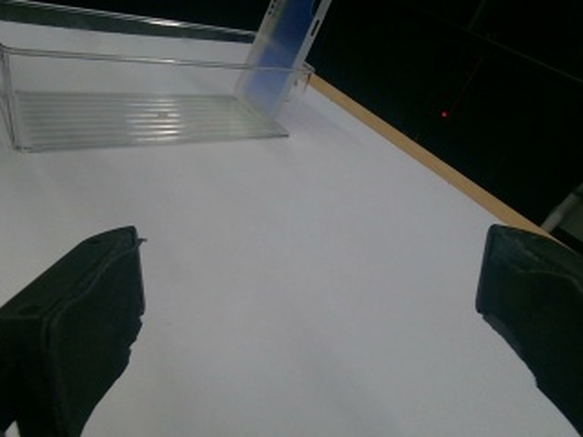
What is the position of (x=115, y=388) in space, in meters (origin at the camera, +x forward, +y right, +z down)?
(0.172, -0.078, 0.076)

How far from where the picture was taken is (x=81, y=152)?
295 mm

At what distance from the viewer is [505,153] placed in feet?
5.119

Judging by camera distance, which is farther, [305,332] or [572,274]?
[305,332]

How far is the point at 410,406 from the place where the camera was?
211 millimetres

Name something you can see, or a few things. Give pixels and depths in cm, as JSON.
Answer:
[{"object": "tray", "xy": [137, 101], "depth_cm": 37.8}, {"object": "blue card", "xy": [283, 50], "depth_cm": 40.3}]

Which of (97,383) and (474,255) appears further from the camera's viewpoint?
(474,255)

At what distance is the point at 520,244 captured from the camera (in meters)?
0.084

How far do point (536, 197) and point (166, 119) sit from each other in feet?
5.124

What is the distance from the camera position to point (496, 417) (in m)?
0.222

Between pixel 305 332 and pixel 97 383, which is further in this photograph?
pixel 305 332

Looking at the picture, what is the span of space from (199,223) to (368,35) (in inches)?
55.95

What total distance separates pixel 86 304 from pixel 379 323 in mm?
213

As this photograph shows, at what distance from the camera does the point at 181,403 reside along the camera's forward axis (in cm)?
17.6

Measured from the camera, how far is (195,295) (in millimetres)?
225

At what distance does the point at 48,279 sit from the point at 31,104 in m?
0.327

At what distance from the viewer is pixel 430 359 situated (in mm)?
242

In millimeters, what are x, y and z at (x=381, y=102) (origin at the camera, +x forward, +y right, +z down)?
(1549, 348, -449)
